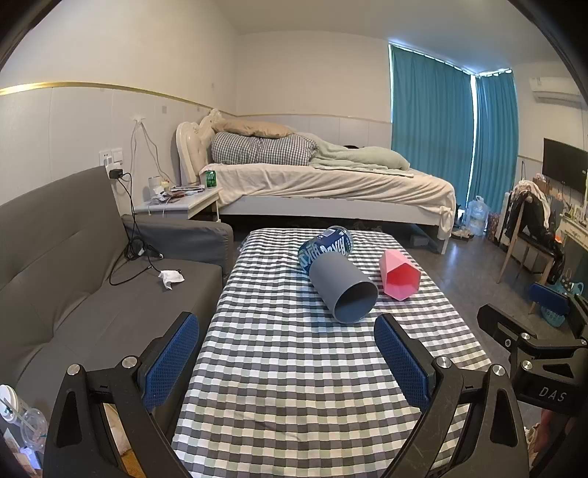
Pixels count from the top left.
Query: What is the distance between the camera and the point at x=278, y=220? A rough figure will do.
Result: 1.8 m
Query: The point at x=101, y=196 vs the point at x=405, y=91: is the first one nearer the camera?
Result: Yes
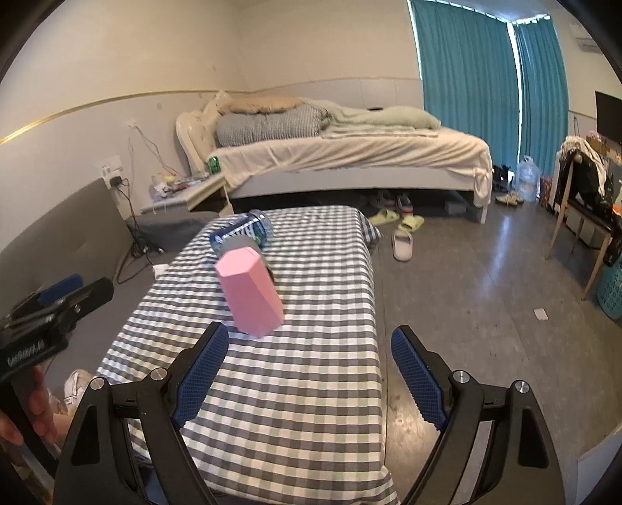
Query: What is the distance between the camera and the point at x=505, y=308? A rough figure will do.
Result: 0.8 m
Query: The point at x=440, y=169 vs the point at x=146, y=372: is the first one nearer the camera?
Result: No
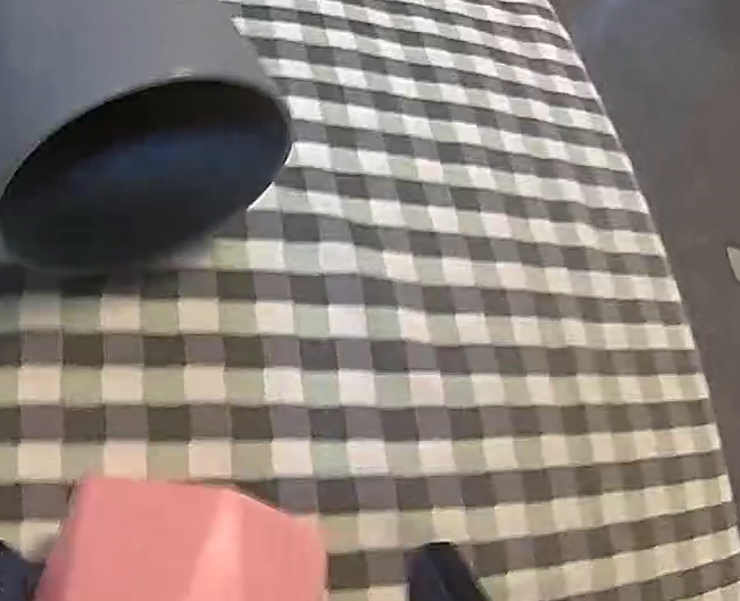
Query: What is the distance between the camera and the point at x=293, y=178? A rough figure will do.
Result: 0.2 m
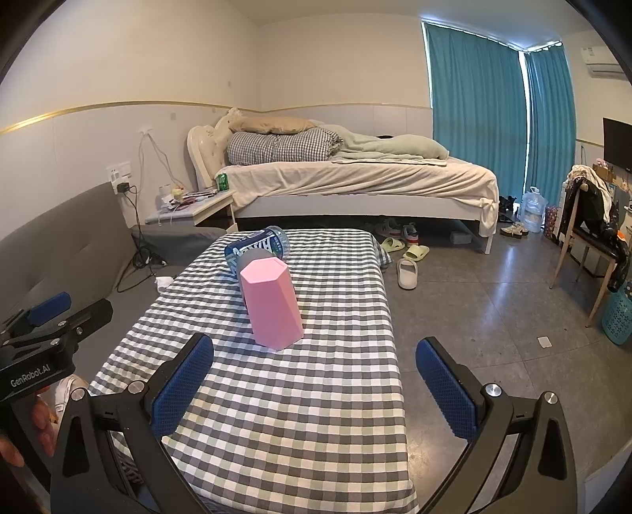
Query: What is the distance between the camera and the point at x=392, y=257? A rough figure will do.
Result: 1.5 m
